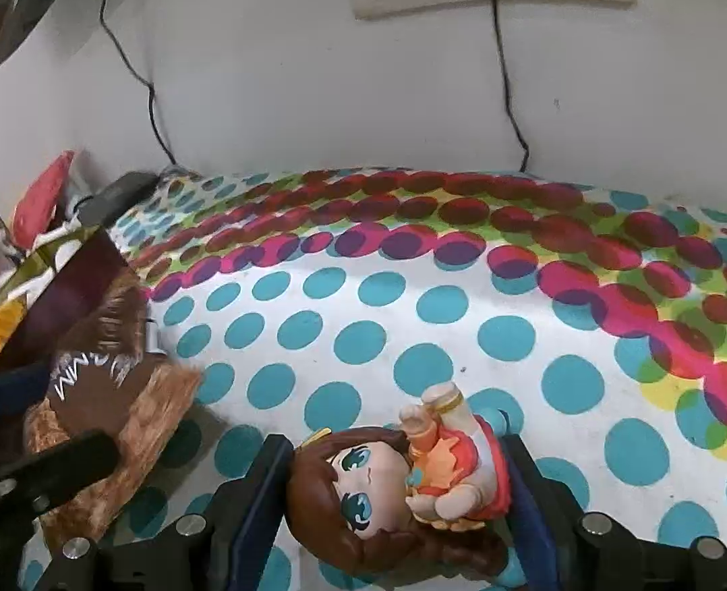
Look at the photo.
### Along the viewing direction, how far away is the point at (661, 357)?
It's about 12.8 cm away.

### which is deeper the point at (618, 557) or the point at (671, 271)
I'd go with the point at (671, 271).

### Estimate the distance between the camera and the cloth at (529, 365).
Roughly 14.7 cm.

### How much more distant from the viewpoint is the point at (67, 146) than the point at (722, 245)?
About 41.9 cm further away.

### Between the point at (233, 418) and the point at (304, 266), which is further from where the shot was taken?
The point at (304, 266), it's more distant.

